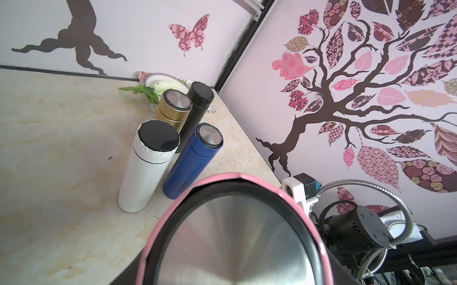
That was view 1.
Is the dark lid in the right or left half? Left
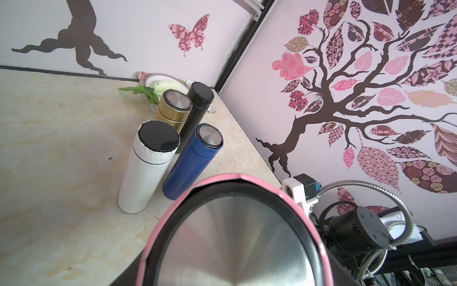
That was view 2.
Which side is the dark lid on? Left
